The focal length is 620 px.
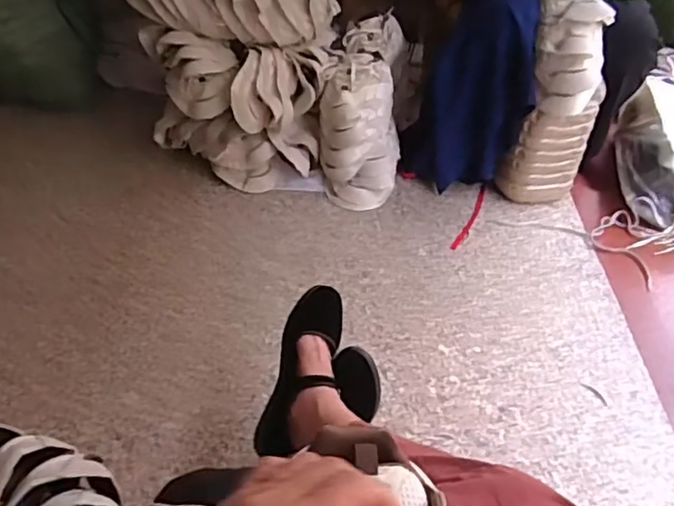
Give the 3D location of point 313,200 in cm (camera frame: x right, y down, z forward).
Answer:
(-5.2, -11.8, 138.7)

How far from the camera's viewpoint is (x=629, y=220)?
135.5 centimetres

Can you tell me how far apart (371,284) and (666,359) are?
0.543m

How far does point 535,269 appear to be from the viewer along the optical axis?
1.252 m

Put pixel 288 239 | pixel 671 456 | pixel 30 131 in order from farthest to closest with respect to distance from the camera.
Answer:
pixel 30 131
pixel 288 239
pixel 671 456

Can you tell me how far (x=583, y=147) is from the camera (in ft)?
4.354

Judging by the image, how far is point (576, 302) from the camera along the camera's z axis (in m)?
1.176

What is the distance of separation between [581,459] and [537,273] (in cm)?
41.9

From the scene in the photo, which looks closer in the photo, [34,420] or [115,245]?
[34,420]

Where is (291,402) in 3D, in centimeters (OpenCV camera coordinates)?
(-5.7, 18.9, 78.0)

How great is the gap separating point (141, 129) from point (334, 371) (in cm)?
104.0

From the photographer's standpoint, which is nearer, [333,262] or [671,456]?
[671,456]

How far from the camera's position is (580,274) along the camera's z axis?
4.049 ft

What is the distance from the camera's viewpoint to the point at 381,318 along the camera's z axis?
1131 mm

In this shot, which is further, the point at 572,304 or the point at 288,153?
the point at 288,153

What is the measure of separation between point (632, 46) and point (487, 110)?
30.5 cm

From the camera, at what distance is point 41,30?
156.3 cm

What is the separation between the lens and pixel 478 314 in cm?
114.3

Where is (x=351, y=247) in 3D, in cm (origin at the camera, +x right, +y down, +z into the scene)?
(3.1, -1.1, 127.4)

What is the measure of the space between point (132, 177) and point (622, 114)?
1237 millimetres

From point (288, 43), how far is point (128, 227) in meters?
0.531

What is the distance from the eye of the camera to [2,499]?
736 millimetres

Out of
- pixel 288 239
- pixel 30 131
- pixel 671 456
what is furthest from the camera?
pixel 30 131
